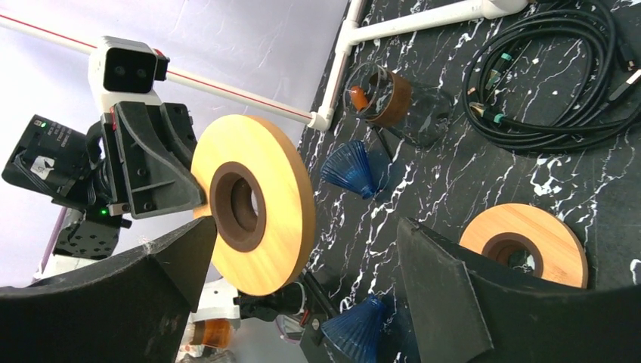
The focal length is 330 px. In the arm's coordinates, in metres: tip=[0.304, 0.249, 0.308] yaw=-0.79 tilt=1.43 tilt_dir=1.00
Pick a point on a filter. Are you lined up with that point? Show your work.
Filter: at (345, 172)
Going straight down, the gripper lands at: (567, 273)
Offset right in the picture ≈ -0.260 m
Offset up in the picture ≈ 0.204 m
Picture right, in the arm's axes = (cos(yaw), sin(yaw)) = (cos(-0.79), sin(-0.79)) = (0.704, -0.710)
Picture up, in the arm's axes = (-sin(yaw), cos(yaw)) = (0.710, 0.704)
Move = offset right × picture right + offset up × picture up = -0.260 × (0.704, -0.710) + 0.204 × (0.710, 0.704) = (-0.038, 0.328) m
New position = tip + move = (0.304, 0.249) + (-0.038, 0.328) = (0.266, 0.577) m
Length of the move = √((-0.038)² + 0.328²) = 0.330 m
Lined up (within 0.02 m)? 0.330 ≥ 0.02, so no
